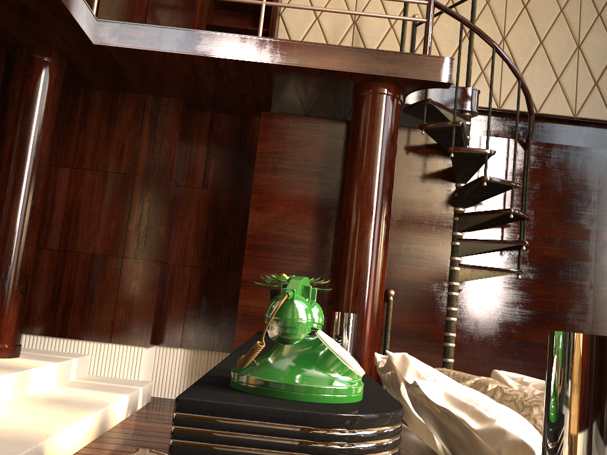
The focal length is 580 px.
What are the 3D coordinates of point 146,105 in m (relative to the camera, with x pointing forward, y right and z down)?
(4.31, -1.17, -0.90)

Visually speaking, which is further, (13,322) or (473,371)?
(473,371)

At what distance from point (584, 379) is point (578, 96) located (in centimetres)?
483

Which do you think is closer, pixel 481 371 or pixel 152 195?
pixel 481 371

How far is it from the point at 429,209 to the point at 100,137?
2.43m

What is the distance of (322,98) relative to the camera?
13.2 ft

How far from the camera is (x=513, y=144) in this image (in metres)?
4.02

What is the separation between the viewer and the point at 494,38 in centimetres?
471

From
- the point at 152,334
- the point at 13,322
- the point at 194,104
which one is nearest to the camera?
the point at 13,322

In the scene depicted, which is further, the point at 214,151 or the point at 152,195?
the point at 214,151

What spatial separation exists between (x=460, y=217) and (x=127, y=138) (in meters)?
2.44

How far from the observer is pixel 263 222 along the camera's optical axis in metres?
3.90

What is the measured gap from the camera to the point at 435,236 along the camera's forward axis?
12.9 feet

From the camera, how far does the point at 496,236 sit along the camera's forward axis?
392cm

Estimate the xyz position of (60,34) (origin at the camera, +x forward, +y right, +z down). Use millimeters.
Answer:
(3437, -1437, -1140)

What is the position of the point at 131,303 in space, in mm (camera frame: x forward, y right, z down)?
(4113, -1220, 541)

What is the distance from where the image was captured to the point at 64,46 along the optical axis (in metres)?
3.61

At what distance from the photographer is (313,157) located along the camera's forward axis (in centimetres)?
397

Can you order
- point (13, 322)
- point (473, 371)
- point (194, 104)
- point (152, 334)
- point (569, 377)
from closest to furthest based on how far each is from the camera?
point (569, 377) < point (13, 322) < point (473, 371) < point (152, 334) < point (194, 104)

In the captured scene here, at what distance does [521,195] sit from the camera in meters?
3.97

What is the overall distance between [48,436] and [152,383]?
1736mm

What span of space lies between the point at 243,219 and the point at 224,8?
67.9 inches

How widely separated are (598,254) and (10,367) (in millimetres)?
3696
